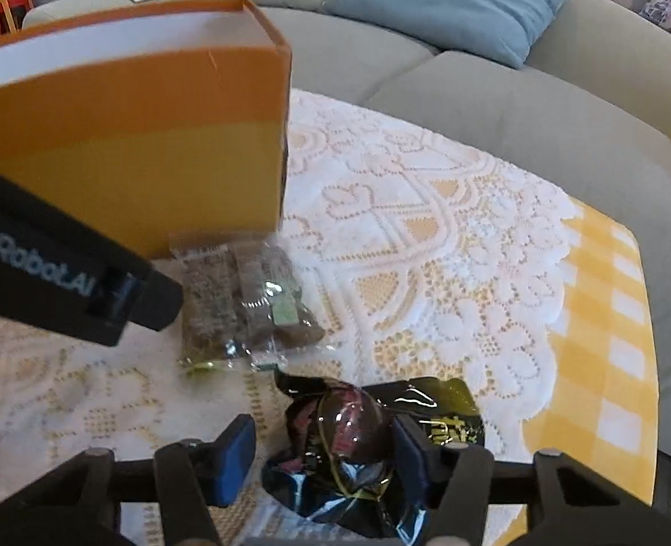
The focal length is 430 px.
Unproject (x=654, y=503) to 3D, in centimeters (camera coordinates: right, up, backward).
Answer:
(57.8, -38.6, -52.2)

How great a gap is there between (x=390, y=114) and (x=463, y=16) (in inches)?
16.73

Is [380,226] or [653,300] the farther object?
[653,300]

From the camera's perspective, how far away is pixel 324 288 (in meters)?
0.228

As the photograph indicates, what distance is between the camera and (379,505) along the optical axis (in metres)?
0.115

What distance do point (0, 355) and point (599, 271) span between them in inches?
15.37

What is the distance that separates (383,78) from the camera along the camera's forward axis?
1.867 ft

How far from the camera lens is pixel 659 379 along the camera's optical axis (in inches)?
16.13

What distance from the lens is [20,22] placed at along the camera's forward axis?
69.02 inches

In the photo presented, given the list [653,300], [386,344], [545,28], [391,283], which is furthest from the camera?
[545,28]

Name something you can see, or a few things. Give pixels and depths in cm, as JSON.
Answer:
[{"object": "dark shiny snack packet", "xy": [346, 441], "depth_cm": 12.0}]

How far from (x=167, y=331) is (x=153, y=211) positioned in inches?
2.45

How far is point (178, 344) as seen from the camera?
0.188 m

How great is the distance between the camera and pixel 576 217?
0.337m

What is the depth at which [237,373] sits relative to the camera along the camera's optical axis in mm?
181

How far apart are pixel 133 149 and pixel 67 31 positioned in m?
0.230

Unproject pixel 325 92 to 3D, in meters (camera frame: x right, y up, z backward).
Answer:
(-0.012, 0.226, -0.503)

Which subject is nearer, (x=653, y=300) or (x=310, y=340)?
(x=310, y=340)
